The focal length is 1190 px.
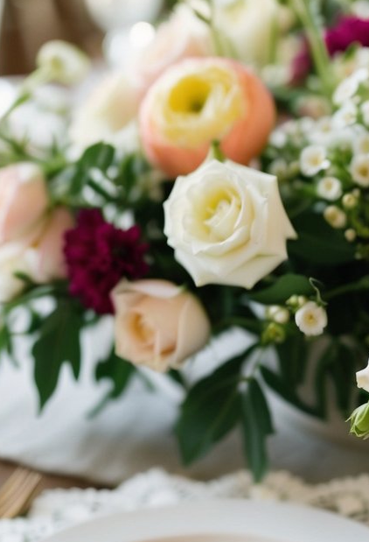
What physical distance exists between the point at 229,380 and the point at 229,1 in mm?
440

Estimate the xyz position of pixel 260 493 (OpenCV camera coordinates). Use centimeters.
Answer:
(5, 15, 81)

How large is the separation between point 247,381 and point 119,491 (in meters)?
0.12

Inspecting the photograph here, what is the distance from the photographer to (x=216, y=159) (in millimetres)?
763

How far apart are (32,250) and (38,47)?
2.14 m

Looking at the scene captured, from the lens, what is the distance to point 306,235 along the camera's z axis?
0.80 metres

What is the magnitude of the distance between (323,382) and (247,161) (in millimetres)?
171

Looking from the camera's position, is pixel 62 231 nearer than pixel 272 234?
No

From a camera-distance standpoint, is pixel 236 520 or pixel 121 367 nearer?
pixel 236 520

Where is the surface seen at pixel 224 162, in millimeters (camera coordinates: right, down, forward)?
(25, -69, 754)

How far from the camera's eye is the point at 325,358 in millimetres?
822

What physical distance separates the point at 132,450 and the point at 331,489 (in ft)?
0.56

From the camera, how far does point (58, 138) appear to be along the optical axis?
0.99m

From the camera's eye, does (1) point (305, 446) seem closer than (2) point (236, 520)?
No

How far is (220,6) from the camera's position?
113 cm

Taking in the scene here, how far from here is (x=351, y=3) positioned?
4.03ft

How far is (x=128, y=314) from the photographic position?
2.72 ft

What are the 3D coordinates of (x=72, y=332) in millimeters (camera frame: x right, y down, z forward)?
(-83, 46, 885)

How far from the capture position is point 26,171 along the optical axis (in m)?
0.89

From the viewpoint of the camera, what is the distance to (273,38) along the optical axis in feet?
3.60

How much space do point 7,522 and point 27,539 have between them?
3 centimetres
